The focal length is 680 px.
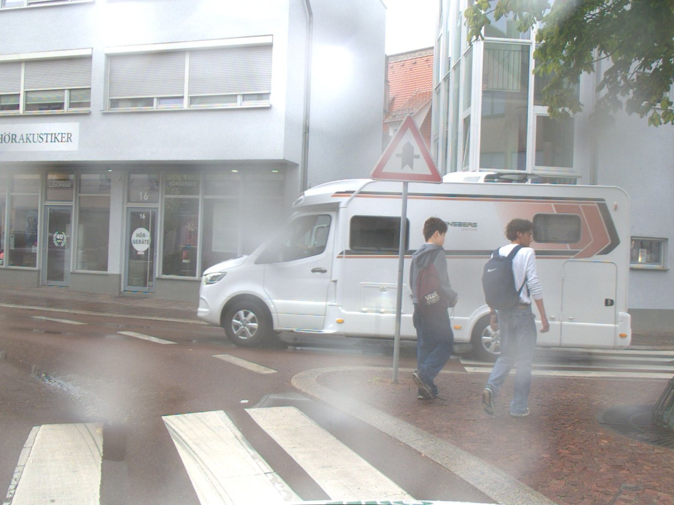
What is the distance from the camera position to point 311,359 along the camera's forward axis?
1011cm

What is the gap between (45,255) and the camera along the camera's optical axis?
19.1 metres

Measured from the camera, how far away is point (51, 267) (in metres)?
23.3

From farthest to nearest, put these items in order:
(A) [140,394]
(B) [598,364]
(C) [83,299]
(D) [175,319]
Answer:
(C) [83,299] → (D) [175,319] → (B) [598,364] → (A) [140,394]

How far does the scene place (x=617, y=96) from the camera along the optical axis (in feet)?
23.8

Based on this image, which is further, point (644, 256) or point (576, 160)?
point (576, 160)

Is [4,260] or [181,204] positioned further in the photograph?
[4,260]

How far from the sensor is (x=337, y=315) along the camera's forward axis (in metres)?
10.7

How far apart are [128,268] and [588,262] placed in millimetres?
12326

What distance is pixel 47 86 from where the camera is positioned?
1800 cm

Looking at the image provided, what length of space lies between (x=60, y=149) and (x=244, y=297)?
31.1ft

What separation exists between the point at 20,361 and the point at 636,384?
306 inches

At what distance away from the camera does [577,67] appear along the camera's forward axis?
23.8ft

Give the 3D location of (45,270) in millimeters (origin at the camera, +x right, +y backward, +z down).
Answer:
(-8156, -19115, 491)

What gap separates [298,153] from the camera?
1630cm

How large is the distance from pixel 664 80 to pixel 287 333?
6.27m

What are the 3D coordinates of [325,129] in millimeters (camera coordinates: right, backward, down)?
(-311, -18051, -3116)

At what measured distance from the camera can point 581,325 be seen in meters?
10.1

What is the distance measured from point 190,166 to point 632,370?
11440mm

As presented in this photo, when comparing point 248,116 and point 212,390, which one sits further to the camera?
point 248,116

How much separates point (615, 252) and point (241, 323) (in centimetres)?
582

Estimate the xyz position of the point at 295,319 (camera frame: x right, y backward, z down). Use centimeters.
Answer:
(-65, -1074, 100)

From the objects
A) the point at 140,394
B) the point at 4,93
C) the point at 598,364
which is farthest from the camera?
the point at 4,93
